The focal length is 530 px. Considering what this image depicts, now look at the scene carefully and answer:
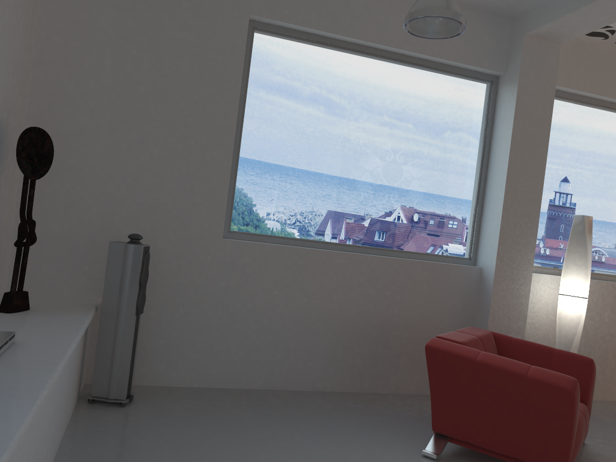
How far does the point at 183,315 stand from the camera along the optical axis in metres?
4.20

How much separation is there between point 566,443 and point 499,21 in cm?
363

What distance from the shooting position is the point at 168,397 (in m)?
3.93

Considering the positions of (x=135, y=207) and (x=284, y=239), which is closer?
(x=135, y=207)

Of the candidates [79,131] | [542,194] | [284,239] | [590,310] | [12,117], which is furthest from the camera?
[590,310]

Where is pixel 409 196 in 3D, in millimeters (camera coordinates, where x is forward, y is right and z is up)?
(4841, 920, 314)

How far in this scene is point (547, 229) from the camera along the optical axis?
5.27 m

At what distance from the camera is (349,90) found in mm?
4644

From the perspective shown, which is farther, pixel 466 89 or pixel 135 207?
pixel 466 89

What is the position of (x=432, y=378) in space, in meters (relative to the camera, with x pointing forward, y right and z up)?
(3.53, 0.82, -0.97)

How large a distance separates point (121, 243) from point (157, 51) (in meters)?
1.52

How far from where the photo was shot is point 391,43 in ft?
15.1

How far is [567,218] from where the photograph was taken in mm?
5331

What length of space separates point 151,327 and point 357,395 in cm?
180

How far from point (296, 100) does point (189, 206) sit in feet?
4.21

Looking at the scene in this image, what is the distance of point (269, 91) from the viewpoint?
14.6ft

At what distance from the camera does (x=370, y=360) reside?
466 centimetres

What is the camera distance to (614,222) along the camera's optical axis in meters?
5.50

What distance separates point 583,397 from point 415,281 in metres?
1.57

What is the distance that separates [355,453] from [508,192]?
8.78 feet

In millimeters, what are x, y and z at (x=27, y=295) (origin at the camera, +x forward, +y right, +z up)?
(3310, -1741, -401)

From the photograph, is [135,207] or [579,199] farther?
[579,199]

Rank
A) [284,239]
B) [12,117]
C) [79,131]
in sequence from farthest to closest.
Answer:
[284,239]
[79,131]
[12,117]
